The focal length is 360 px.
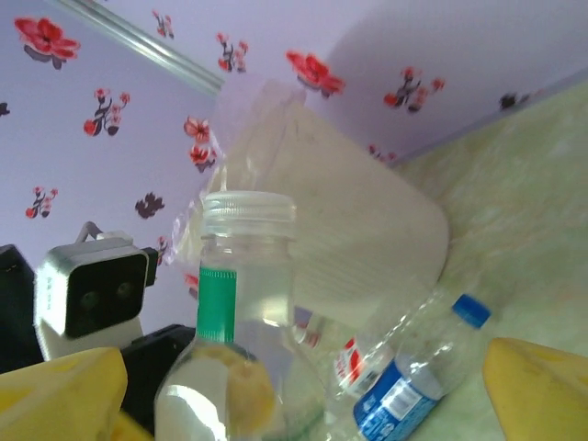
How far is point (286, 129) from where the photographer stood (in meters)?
0.38

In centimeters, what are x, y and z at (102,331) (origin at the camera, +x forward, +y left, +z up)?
(18.4, 10.1, -5.7)

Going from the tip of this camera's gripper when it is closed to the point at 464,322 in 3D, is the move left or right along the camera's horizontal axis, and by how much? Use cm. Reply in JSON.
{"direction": "right", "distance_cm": 16.7}

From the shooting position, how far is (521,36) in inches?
16.40

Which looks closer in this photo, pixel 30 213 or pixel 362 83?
pixel 362 83

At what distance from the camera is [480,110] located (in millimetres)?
542

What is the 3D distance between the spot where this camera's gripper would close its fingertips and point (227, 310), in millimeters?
57

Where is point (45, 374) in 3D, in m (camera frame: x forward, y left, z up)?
(0.075, 0.053, -0.033)

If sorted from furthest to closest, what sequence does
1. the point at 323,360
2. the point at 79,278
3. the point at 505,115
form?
the point at 323,360
the point at 505,115
the point at 79,278

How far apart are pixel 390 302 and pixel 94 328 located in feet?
1.10

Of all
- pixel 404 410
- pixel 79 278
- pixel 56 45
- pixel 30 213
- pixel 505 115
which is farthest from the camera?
pixel 56 45

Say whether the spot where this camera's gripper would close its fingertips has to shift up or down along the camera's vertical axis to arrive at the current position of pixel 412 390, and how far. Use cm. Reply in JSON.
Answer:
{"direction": "down", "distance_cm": 12.3}

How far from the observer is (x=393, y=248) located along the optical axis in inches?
17.22

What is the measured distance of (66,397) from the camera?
0.237 feet

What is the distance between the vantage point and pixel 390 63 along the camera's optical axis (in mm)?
543

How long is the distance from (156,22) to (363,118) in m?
0.45

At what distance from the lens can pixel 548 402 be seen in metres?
0.07

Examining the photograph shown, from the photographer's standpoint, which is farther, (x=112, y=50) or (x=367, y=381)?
(x=112, y=50)

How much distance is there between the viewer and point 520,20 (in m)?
0.40

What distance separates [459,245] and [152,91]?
0.67 m

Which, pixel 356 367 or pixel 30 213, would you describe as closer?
pixel 356 367

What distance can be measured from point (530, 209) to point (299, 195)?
0.24 m

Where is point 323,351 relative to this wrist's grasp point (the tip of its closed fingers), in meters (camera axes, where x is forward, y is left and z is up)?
(0.528, -0.046, -0.190)

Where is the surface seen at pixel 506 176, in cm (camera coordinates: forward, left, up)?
(42.7, -25.3, 5.3)

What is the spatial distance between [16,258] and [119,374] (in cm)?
19.0

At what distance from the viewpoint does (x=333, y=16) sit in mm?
508

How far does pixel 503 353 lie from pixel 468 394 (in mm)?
304
